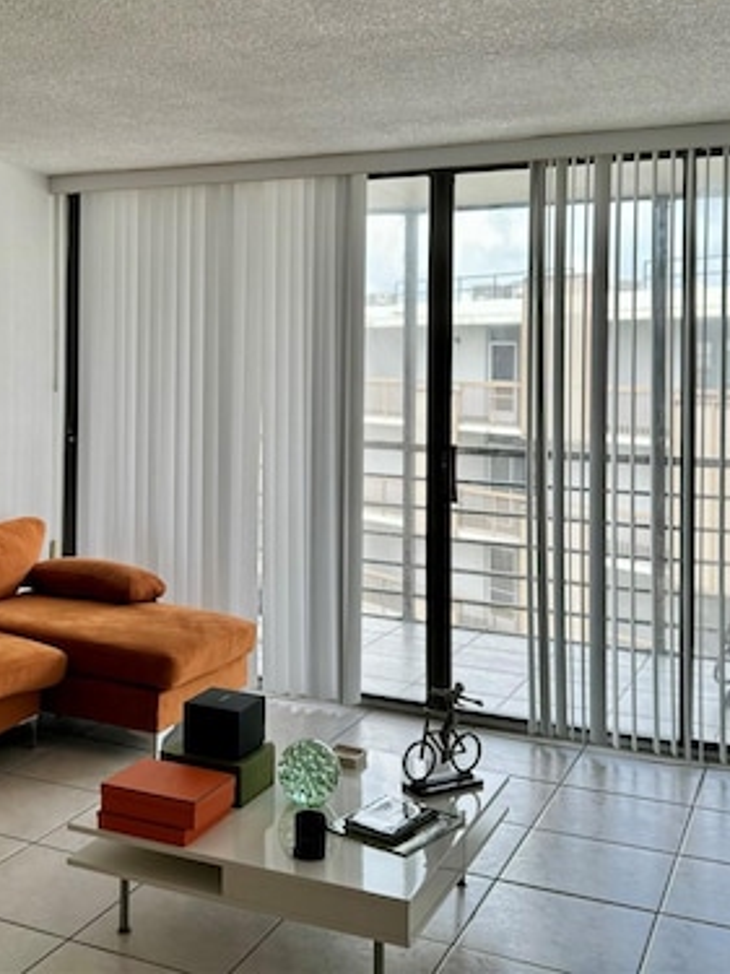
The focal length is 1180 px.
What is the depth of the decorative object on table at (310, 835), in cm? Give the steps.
Edge pixels: (310, 808), (310, 862)
True size ≈ 14.0 cm
Size in pixels = 862 − 808 = 54 px
Depth = focal length × true size ÷ size in pixels = 1180 × 14.0 ÷ 54 = 305.9 cm
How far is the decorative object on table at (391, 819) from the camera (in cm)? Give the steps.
Edge pixels: (351, 837), (427, 807)
True size ≈ 21.9 cm
Size in pixels = √((427 − 351)² + (837 − 807)²) = 82 px
Depth = focal length × true size ÷ size in pixels = 1180 × 21.9 ÷ 82 = 315.1 cm
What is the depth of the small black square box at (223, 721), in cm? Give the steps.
Edge pixels: (181, 725), (265, 725)
True size ≈ 24.4 cm
Size in pixels = 265 − 181 = 84 px
Depth = focal length × true size ÷ size in pixels = 1180 × 24.4 ÷ 84 = 342.8 cm
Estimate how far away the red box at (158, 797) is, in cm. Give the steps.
Edge pixels: (100, 786), (231, 811)
True size ≈ 36.3 cm
Size in pixels = √((231 − 100)² + (811 − 786)²) = 133 px
Depth = focal length × true size ÷ size in pixels = 1180 × 36.3 ÷ 133 = 322.1 cm
